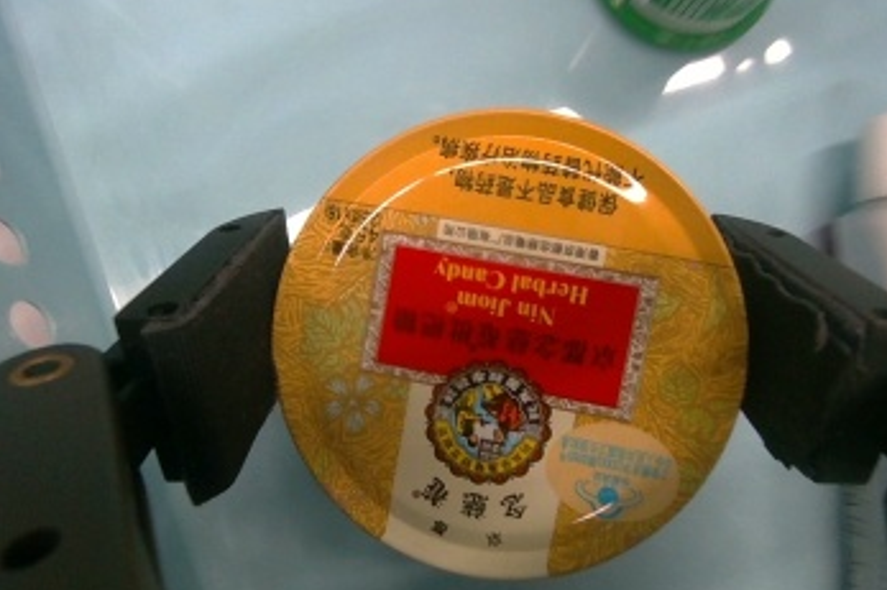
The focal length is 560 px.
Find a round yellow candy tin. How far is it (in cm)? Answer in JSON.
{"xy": [512, 323], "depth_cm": 7.4}
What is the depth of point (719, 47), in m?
0.114
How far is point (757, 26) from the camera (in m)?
0.115
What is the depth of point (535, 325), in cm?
7.3
